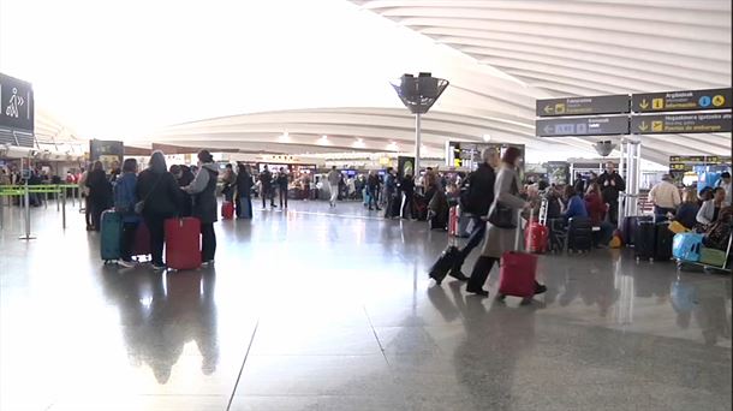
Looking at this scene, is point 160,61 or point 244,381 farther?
point 160,61

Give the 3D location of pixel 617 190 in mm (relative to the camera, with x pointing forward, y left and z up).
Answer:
(14828, -5774, 346)

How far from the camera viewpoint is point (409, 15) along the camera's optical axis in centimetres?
2362

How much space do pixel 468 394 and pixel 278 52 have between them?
147ft

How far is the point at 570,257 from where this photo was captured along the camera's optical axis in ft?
35.6

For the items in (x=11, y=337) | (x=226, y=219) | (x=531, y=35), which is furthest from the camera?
(x=531, y=35)

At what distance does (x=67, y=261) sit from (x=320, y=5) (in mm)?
28007

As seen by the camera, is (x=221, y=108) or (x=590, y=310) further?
(x=221, y=108)

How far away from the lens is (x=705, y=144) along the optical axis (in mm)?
43906

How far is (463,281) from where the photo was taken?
8133mm

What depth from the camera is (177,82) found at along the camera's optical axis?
2183 inches

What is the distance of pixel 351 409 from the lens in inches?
149

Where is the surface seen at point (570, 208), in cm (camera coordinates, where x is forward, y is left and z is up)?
(1200, -380, -6)

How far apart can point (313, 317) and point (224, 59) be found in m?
46.2

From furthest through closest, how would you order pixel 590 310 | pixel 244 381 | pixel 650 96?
pixel 650 96 > pixel 590 310 > pixel 244 381

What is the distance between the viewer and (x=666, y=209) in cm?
1266

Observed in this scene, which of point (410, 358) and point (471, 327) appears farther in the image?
point (471, 327)

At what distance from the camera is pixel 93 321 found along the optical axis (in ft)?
18.9

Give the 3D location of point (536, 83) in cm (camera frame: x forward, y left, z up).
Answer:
(3356, -887, 636)

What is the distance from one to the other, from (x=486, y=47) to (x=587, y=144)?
3175 centimetres

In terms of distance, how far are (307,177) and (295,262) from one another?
85.6 ft

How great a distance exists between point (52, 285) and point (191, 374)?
3.99 meters

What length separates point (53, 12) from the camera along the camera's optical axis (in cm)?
4672
